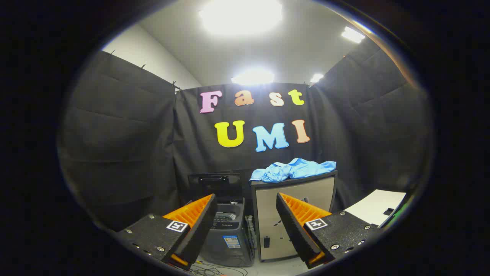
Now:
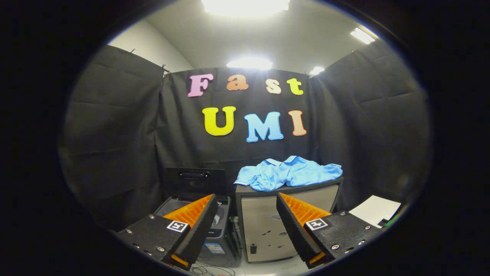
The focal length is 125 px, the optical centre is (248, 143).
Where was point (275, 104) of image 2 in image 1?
[279, 116]
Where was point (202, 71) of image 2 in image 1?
[211, 88]
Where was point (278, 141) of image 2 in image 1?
[284, 149]
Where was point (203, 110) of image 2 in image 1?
[216, 125]
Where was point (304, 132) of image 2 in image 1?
[307, 139]
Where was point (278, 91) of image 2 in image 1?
[281, 103]
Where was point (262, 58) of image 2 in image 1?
[263, 71]
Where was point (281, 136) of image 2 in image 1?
[287, 144]
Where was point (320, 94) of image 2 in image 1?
[319, 102]
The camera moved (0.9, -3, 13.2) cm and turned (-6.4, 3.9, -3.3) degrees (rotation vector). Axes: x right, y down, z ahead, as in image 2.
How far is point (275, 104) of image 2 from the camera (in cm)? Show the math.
In image 1: (279, 116)
Lens distortion: too large to triangulate
Depth: about 122.7 cm
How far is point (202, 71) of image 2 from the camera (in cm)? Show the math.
In image 1: (211, 88)
Lens distortion: too large to triangulate
Depth: about 113.2 cm
